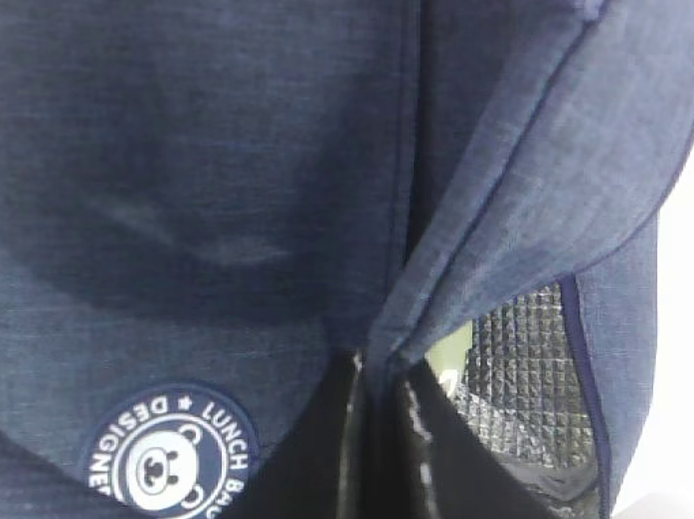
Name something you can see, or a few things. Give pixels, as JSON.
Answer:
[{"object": "round white logo", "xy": [169, 461]}]

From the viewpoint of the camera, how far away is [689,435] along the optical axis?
585 mm

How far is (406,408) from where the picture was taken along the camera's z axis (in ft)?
0.321

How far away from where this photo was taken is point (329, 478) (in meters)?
0.080

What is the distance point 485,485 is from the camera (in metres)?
0.078

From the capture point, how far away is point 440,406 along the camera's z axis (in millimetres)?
97
